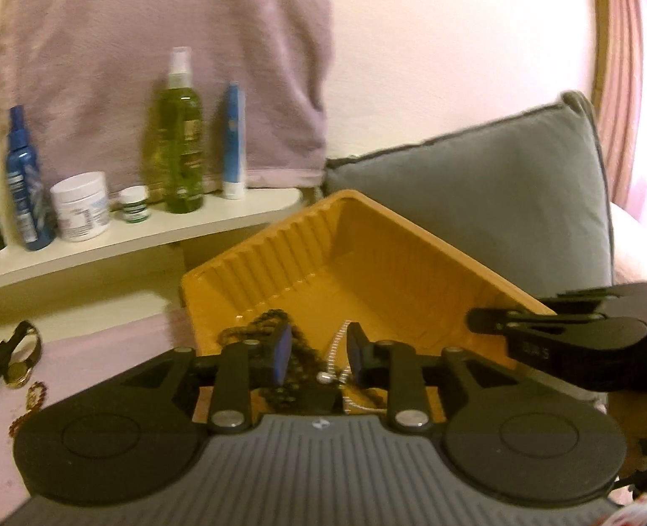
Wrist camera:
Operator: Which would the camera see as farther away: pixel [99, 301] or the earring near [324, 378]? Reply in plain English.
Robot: Farther: pixel [99, 301]
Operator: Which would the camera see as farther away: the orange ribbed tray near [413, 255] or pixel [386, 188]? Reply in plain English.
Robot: Farther: pixel [386, 188]
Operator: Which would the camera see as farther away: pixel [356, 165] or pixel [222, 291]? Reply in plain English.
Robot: Farther: pixel [356, 165]
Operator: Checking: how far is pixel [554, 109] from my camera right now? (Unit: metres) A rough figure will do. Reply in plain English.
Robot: It's roughly 0.26 meters from the lens.
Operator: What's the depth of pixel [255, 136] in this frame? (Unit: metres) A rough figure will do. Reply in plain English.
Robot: Somewhere near 0.35 meters.
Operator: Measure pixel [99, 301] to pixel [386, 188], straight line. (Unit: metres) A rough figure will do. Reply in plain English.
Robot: Somewhere around 0.37 meters.
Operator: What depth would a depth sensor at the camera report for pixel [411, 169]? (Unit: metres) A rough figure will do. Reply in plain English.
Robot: About 0.34 meters.
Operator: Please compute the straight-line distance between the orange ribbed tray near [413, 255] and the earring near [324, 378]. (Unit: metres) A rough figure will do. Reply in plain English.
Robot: It's about 0.13 meters.
